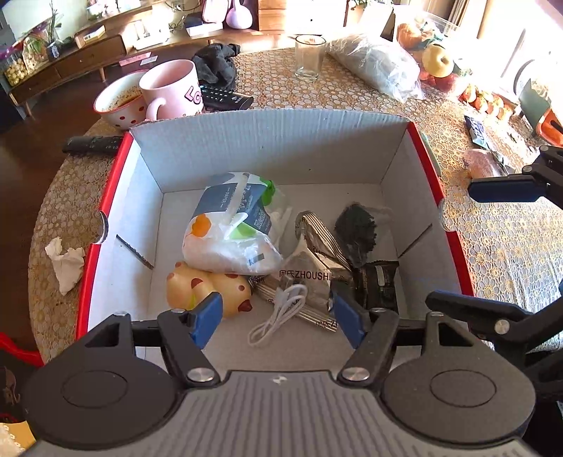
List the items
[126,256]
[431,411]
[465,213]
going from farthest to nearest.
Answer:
[465,213] → [126,256] → [431,411]

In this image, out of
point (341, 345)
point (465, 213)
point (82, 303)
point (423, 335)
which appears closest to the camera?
point (423, 335)

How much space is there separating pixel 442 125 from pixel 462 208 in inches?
7.30

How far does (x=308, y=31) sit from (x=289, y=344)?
1.661 m

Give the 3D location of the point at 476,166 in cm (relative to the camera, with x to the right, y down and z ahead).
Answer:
(29.5, -10.1, 30.1)

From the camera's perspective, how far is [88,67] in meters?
1.135

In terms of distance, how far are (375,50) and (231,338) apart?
1.611ft

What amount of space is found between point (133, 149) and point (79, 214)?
17.0cm

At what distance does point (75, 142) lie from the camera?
1.100 feet

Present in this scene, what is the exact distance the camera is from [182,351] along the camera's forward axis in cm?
6.9

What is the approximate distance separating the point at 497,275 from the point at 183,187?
42.1 centimetres

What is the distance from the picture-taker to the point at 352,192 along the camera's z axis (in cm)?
30.3

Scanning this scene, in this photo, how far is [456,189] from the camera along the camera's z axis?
31.6 cm

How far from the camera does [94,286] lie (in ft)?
0.496

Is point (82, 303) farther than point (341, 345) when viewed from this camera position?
No

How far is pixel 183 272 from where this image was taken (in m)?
0.215

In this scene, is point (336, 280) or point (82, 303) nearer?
point (82, 303)

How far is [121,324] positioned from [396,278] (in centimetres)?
25.4

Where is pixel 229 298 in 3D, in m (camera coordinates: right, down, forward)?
(-0.040, 0.053, 0.211)

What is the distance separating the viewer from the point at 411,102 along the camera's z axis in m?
0.405

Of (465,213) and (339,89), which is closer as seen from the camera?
(465,213)

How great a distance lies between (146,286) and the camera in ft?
0.787

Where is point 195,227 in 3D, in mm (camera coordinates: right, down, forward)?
(-70, -5, 214)
